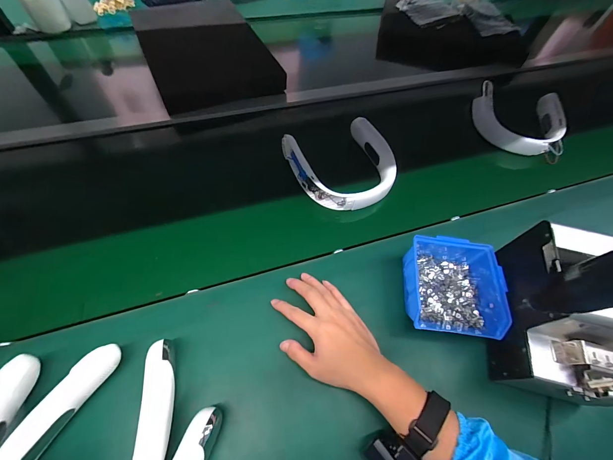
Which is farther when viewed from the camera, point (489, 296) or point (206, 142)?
point (206, 142)

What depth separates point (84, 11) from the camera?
79.9cm

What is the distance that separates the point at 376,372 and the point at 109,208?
81.6 centimetres

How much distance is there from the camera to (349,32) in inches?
42.22

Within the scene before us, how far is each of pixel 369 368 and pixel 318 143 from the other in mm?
907

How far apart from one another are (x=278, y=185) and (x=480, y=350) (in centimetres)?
72.1

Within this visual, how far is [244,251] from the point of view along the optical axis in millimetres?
504

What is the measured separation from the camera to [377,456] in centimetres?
31.5

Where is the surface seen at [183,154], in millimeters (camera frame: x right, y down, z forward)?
(-372, -227, 841)

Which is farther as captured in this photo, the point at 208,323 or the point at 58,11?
the point at 58,11

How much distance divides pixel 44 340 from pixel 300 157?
0.47m

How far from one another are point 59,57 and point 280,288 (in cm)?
102.1

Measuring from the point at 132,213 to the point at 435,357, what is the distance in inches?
32.75

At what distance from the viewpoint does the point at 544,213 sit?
0.56m

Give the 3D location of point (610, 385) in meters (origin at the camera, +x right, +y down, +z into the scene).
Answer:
(0.340, 0.174, 0.312)

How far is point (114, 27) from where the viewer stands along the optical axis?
82.7cm

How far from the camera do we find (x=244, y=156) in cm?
89.3

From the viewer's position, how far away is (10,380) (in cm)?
30.6

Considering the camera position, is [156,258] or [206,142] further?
[206,142]

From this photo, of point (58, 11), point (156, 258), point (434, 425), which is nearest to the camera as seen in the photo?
point (434, 425)

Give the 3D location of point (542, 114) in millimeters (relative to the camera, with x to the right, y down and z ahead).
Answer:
(635, -311, 750)

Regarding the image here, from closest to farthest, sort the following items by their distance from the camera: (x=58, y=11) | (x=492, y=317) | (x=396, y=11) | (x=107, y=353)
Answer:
(x=107, y=353), (x=492, y=317), (x=58, y=11), (x=396, y=11)

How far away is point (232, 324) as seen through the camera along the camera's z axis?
404 mm
